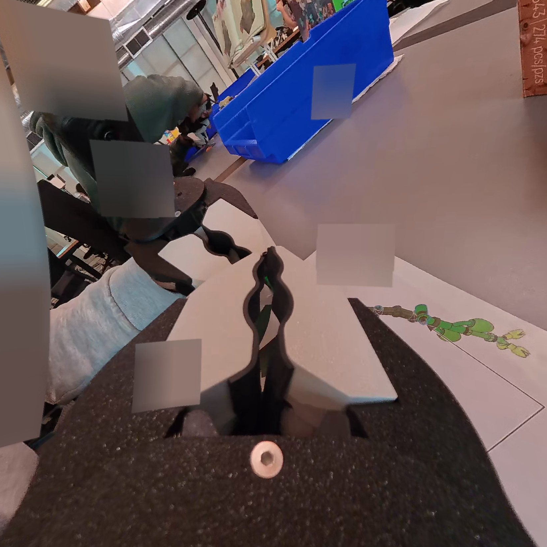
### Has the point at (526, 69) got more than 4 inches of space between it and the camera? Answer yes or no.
yes

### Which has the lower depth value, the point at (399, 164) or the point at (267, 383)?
point at (267, 383)

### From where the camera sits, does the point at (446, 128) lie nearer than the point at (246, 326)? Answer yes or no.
no

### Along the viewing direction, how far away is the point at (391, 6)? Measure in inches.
72.7

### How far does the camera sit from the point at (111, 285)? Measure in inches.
11.5

